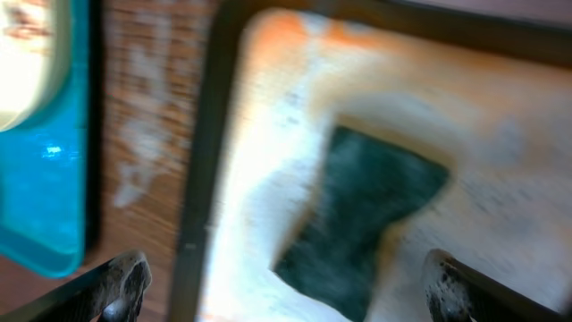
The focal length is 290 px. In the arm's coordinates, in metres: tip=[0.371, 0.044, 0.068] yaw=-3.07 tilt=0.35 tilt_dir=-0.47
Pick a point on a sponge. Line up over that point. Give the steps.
Sponge: pixel (366, 219)
Where the gripper would land: (318, 200)
Offset right in the picture ≈ 0.025 m
Offset up in the picture ≈ -0.005 m
Picture right, in the arm's axes = (cos(yaw), sin(yaw)) = (cos(-3.07), sin(-3.07)) = (-0.997, -0.072)
Picture up, in the arm's axes = (-sin(yaw), cos(yaw)) = (0.072, -0.997)
Move = offset right × picture right + offset up × picture up = 0.025 × (-0.997, -0.072) + (-0.005) × (0.072, -0.997) = (-0.025, 0.003) m
New position = tip + move = (0.371, 0.044) + (-0.025, 0.003) = (0.346, 0.047) m
Distance to move = √((-0.025)² + 0.003²) = 0.025 m
Lined up already (within 0.02 m)? 0.025 ≥ 0.02, so no
